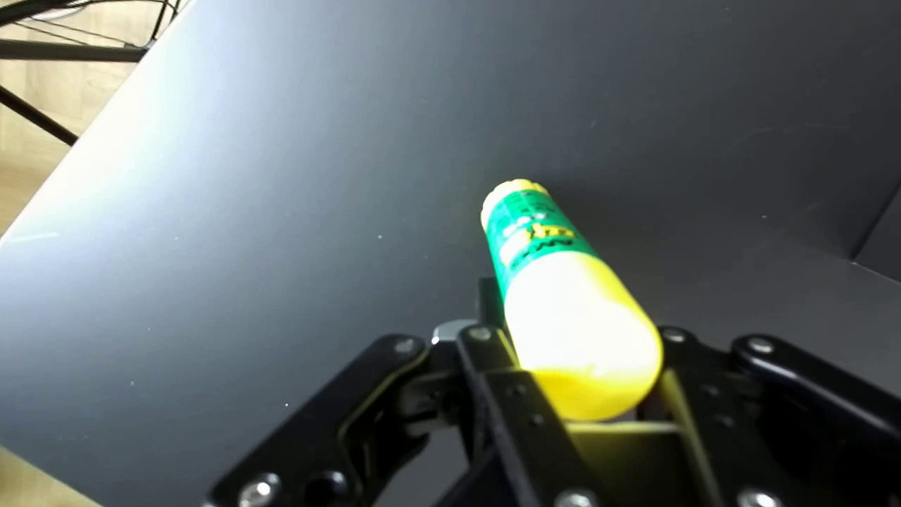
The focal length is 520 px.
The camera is 21.7 centimeters above the work surface.
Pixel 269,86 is 0.0 centimeters above the work surface.
